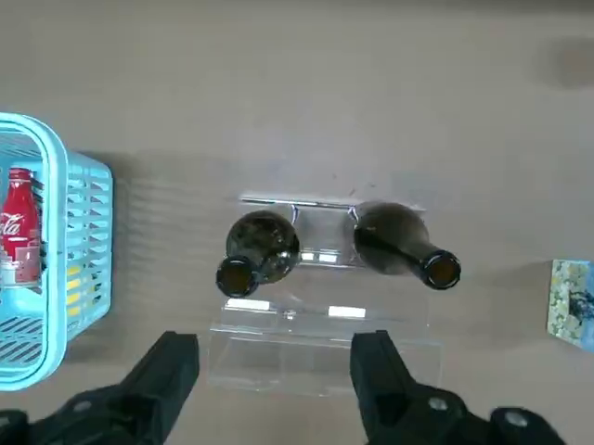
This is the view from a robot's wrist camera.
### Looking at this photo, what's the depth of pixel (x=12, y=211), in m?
0.538 m

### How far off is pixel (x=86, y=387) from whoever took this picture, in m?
0.600 m

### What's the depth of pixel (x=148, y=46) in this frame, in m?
0.564 m

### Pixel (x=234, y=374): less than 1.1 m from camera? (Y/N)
Y

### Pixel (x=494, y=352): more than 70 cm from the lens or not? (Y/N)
N

